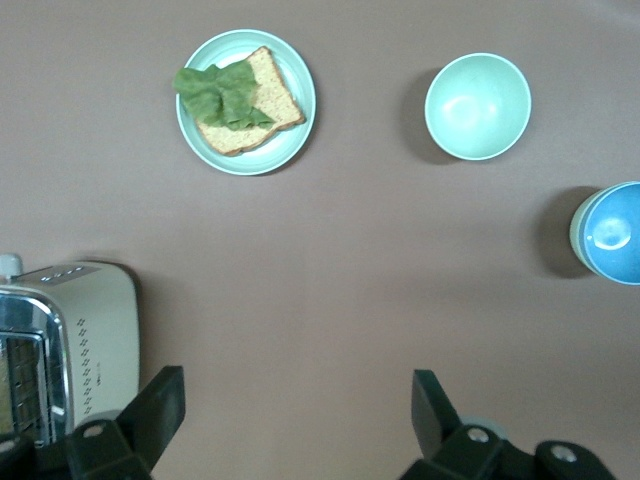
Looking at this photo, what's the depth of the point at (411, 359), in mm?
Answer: 607
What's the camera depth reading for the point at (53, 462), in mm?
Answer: 100
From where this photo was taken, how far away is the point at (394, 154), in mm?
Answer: 567
